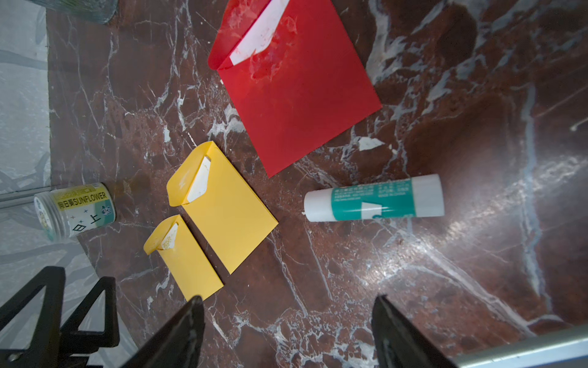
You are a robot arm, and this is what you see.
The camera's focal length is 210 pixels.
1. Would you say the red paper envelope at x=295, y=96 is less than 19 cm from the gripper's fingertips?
yes
